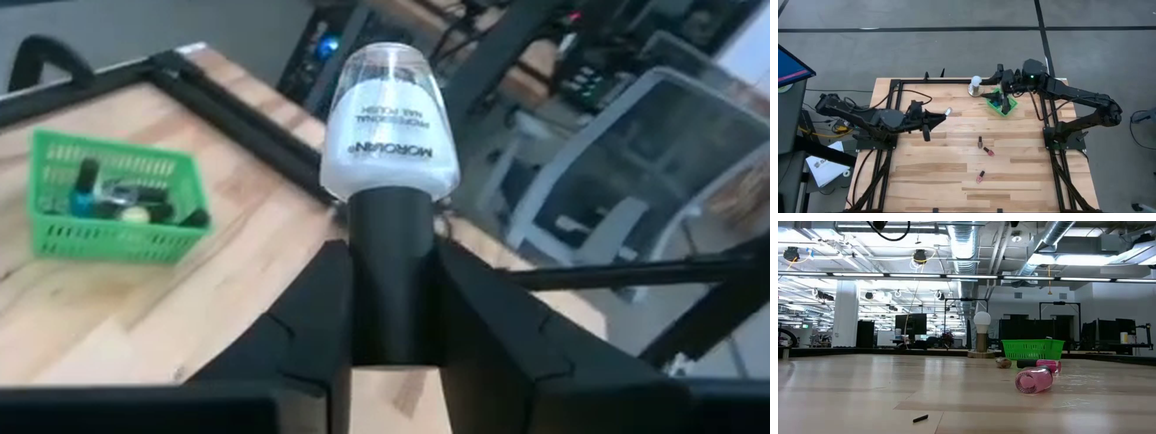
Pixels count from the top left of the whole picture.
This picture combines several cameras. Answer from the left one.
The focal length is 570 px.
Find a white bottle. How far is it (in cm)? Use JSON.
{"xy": [388, 143], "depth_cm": 10.8}
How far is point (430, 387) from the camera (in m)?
0.57
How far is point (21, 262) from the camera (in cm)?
46.1
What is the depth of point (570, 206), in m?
1.74
